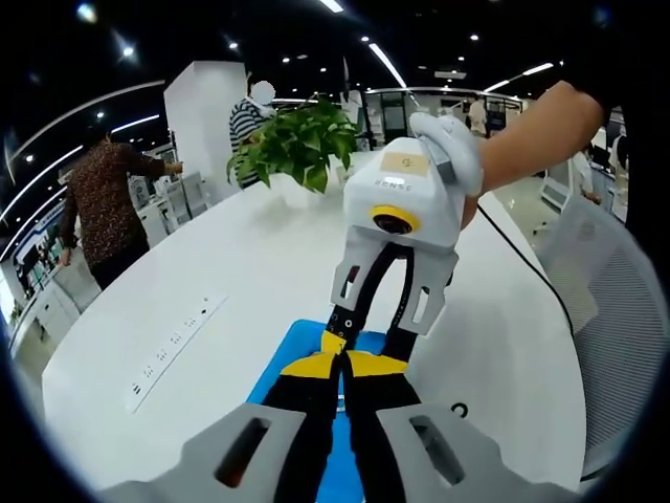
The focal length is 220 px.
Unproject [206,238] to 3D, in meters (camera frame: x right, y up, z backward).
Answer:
(-0.426, 0.046, -0.617)

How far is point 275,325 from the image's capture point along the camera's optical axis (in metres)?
0.29

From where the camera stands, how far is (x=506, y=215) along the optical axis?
47.3cm

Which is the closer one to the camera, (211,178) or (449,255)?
(449,255)

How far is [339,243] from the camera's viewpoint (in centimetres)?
46.4

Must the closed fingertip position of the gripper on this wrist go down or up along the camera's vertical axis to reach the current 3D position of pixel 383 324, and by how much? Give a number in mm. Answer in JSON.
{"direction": "down", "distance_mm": 35}

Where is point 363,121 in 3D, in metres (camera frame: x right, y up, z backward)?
(0.213, 1.170, -1.713)

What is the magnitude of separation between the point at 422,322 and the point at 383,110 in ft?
20.50

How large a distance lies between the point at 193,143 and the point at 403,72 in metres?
4.82

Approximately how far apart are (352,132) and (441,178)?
54.7 centimetres

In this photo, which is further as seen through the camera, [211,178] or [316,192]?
[211,178]

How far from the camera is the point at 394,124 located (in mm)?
5091

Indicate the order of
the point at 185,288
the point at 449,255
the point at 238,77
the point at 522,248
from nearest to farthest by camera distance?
the point at 449,255
the point at 522,248
the point at 185,288
the point at 238,77

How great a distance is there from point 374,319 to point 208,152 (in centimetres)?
320.2

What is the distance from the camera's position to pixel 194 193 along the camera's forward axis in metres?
2.13

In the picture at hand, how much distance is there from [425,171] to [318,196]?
0.69 metres

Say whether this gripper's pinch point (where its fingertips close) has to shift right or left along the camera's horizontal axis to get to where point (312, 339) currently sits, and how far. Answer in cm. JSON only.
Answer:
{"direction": "left", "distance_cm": 3.4}

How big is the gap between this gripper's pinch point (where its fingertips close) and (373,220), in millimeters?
80

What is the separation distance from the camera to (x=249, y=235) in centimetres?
57.2

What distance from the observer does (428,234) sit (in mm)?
120

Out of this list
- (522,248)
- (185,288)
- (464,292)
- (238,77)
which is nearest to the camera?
(464,292)

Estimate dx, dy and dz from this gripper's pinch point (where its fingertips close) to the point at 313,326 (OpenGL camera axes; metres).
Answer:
(-0.032, -0.020, -0.111)

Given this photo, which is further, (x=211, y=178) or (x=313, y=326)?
(x=211, y=178)

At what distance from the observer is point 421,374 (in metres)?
0.20

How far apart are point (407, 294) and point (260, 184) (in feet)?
3.87

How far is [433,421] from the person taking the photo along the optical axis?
46 millimetres

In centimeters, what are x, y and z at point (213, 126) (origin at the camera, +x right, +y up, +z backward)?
(-179.4, 178.8, -237.7)
